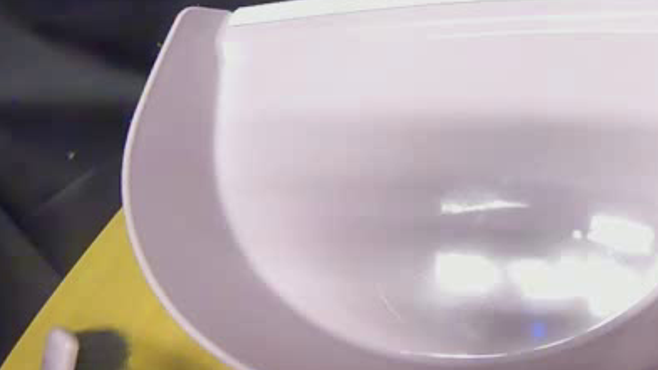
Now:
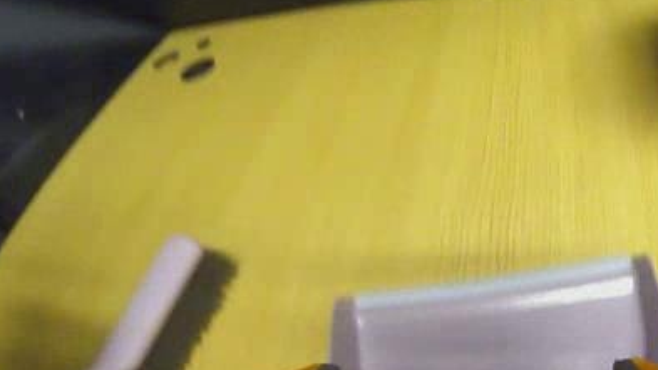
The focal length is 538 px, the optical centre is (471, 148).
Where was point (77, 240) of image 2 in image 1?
[118, 310]
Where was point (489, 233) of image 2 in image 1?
out of view
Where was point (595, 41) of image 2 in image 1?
hidden
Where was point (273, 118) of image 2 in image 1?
hidden
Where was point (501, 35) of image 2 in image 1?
hidden
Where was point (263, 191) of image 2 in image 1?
hidden
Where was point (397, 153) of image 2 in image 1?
hidden
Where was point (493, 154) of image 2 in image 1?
hidden
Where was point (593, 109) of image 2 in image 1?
hidden
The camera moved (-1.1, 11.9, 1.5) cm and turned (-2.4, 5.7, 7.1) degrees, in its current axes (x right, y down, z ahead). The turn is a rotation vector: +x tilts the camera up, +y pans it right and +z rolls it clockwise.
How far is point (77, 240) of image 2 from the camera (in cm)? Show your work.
Match in image 1: (118, 310)
Lens distortion: too large to triangulate
Depth ≈ 40.0 cm
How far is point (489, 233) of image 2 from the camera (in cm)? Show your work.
Match in image 1: out of view, so can't triangulate
Depth ≈ 37.7 cm
